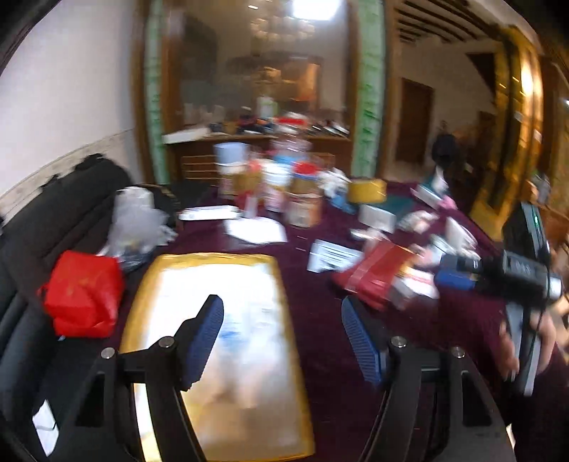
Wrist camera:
Q1. Guess how far the spot at column 420, row 158 is from the lens.
A1. 397.3cm

Q2. What's the distance from my viewpoint to the flat red packet at column 377, row 274?
A2. 28.9cm

Q3. Tell me how far into the scene the spot at column 310, row 293 sits, measured from the camera.
A3. 33.2cm

Q4. Compare the depth of the yellow tape roll at column 366, row 190 and the bench at column 327, row 359. Which is farther?
A4. the yellow tape roll

